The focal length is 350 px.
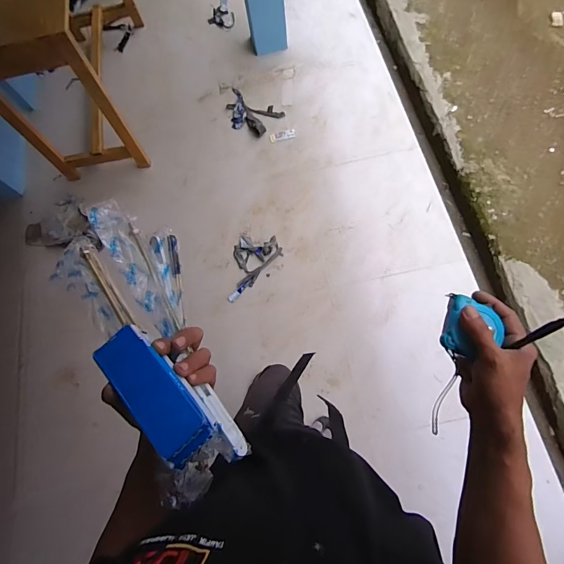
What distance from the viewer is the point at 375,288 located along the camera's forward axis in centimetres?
152.0

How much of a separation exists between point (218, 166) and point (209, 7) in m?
1.129

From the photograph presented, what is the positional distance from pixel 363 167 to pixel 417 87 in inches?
29.74

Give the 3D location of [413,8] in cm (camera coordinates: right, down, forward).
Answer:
(79.5, -165.2, 214.5)

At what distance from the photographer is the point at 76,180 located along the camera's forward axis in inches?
68.91

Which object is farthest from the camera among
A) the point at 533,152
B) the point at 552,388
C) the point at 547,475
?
the point at 533,152

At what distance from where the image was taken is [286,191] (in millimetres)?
1677

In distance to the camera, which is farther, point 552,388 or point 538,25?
point 538,25

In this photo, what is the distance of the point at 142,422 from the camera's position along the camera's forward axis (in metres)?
0.357

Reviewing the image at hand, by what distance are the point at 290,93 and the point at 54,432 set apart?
1.950 m

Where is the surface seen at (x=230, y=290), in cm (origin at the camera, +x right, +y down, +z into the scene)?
(-22.4, 3.8, 153.7)

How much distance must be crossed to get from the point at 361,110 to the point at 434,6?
104.8cm

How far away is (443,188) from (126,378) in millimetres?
1972

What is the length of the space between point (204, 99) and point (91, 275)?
1.710 meters

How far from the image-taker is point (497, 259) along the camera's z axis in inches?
66.34

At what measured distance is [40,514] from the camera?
134.4 centimetres

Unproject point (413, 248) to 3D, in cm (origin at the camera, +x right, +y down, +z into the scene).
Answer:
(56.5, -14.3, 152.8)

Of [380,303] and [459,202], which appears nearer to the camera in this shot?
[380,303]

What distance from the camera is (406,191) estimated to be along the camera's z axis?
1.632m

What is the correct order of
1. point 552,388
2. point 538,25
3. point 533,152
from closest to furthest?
point 552,388 < point 533,152 < point 538,25

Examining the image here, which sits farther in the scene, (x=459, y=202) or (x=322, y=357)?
(x=459, y=202)

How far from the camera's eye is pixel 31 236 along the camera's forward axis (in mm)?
1650

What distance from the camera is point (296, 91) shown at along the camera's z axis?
189.0 cm
